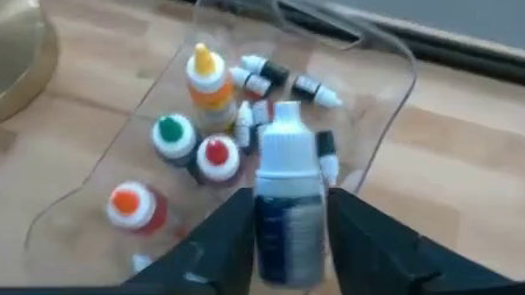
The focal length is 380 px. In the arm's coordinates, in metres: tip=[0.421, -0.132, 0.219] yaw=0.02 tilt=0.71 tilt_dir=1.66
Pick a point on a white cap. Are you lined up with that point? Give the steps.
White cap: pixel (287, 146)
Where the gripper would land if lowered straight down: (299, 209)
Offset right in the image ≈ -0.003 m
Offset up in the image ≈ 0.012 m
Image right, in the arm's axes = (cos(yaw), sin(yaw)) = (cos(0.02), sin(0.02)) = (1.000, 0.020)
Image up, in the arm's axes = (-sin(yaw), cos(yaw)) = (-0.020, 1.000)
Move = offset right × image right + offset up × image up = -0.003 × (1.000, 0.020) + 0.012 × (-0.020, 1.000) = (-0.003, 0.012) m
New position = tip + move = (0.421, -0.132) + (-0.003, 0.012) = (0.418, -0.120) m
Length of the move = √((-0.003)² + 0.012²) = 0.012 m
Lined up (within 0.02 m)? 0.012 < 0.02, so yes
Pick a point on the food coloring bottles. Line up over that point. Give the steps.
Food coloring bottles: pixel (218, 157)
Where the gripper would land if lowered straight down: (299, 209)
Offset right in the image ≈ -0.047 m
Offset up in the image ≈ 0.057 m
Image right, in the arm's axes = (cos(yaw), sin(yaw)) = (cos(0.02), sin(0.02)) = (1.000, 0.020)
Image up, in the arm's axes = (-sin(yaw), cos(yaw)) = (-0.020, 1.000)
Move = offset right × image right + offset up × image up = -0.047 × (1.000, 0.020) + 0.057 × (-0.020, 1.000) = (-0.048, 0.056) m
New position = tip + move = (0.421, -0.132) + (-0.048, 0.056) = (0.373, -0.076) m
Length of the move = √((-0.048)² + 0.056²) = 0.074 m
Lined up already (within 0.02 m)? 0.074 ≥ 0.02, so no
